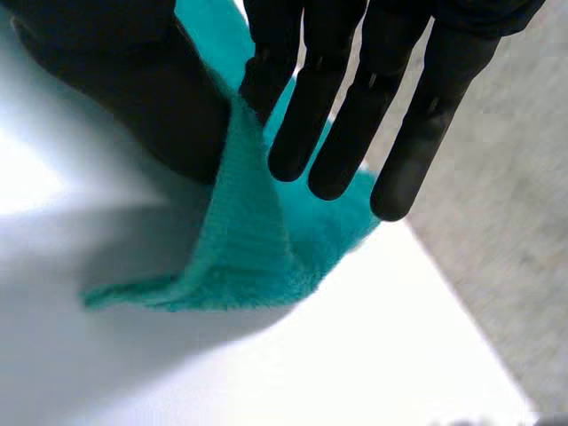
As far as I can tell, the surface at 529,208 is 463 mm from the camera.
The surface at 452,210 and the surface at 467,272 are 94 mm apart.
The depth of the surface at 427,188 is 529 mm.
As far as I can tell, the surface at 465,157 is 497 mm from the camera.
Along the camera's viewing axis, the surface at 399,101 is 537 mm out.
The surface at 467,272 appears at a camera distance of 510 mm.
The Euclidean distance from the surface at 546,314 to the surface at 529,208 measures 145 mm.
